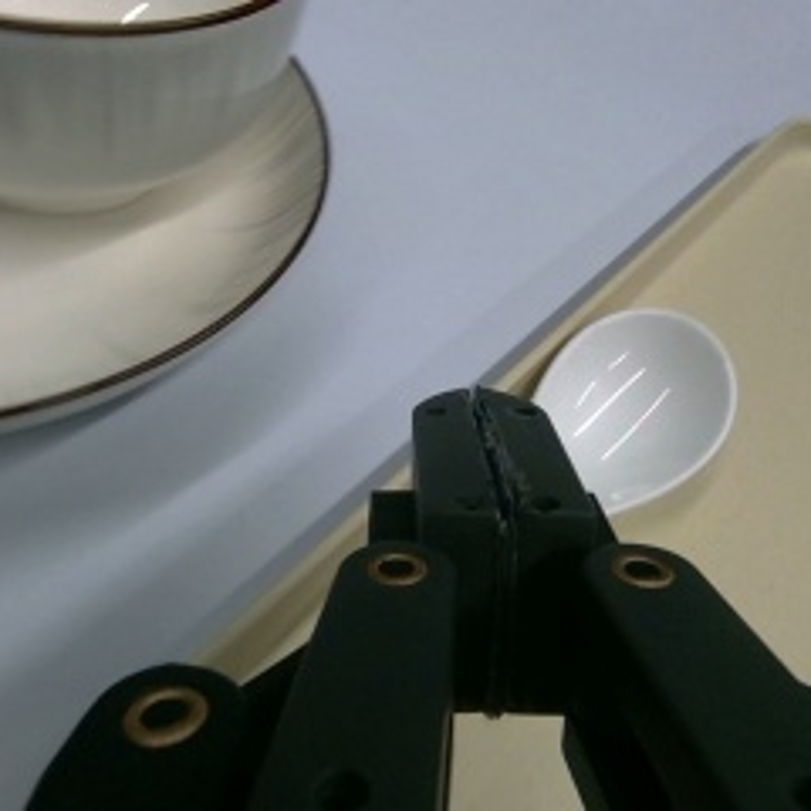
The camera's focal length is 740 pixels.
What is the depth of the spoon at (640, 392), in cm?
20.6
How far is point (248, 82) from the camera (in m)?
0.14
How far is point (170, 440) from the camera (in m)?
0.17
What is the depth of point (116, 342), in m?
0.16
